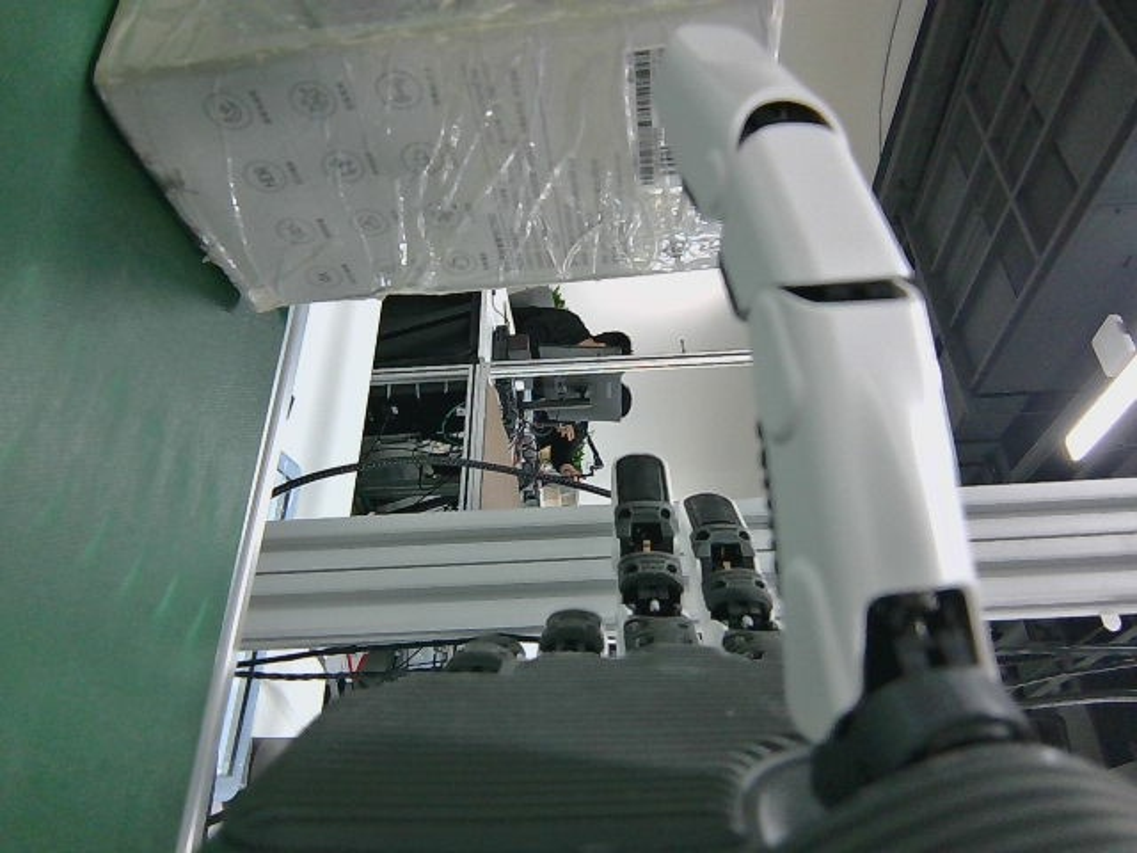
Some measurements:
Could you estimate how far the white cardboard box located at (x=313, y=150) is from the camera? 210 mm
